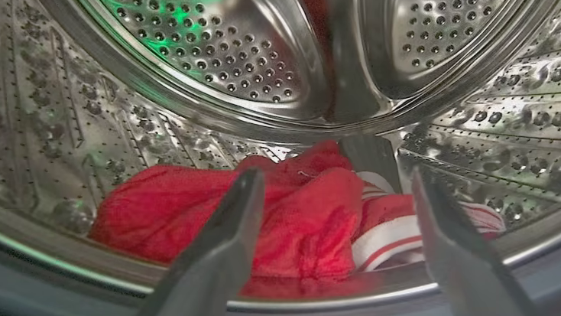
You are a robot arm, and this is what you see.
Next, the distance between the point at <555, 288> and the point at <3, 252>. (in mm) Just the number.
210

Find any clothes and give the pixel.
<296, 220>

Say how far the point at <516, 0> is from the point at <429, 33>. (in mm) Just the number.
92

